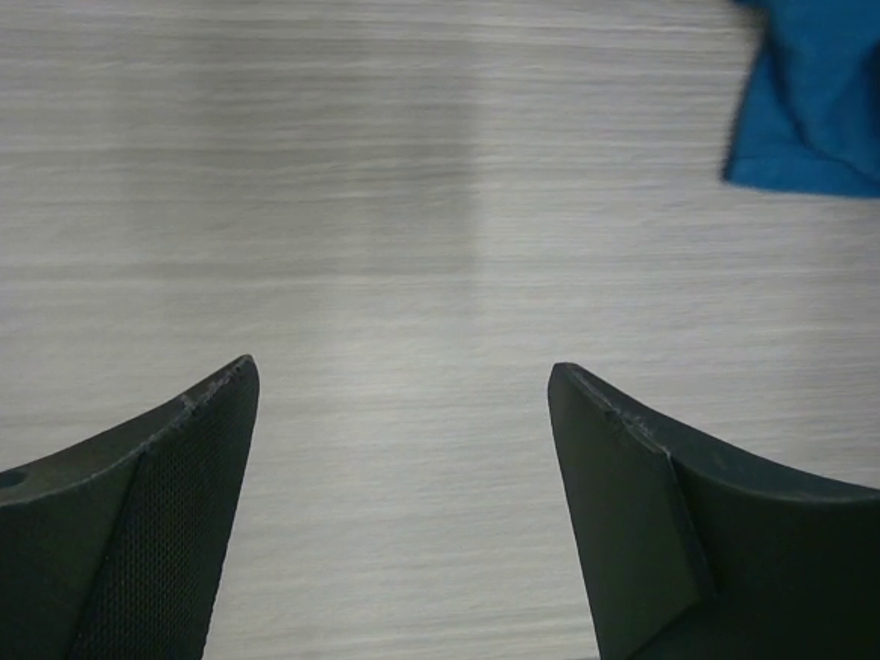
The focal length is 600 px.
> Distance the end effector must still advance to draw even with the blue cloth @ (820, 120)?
13.5 cm
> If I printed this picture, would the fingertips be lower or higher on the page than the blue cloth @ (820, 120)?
lower
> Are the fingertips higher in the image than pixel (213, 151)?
no
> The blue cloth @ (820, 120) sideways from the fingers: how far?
right: 17.4 cm
